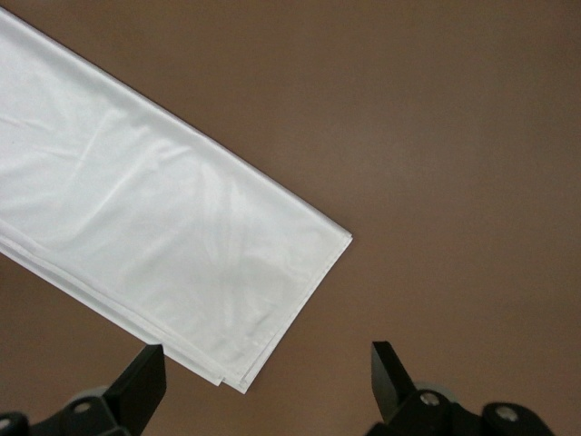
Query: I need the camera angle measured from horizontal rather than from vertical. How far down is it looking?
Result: ~85°
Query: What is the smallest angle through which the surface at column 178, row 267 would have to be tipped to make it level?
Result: ~0°
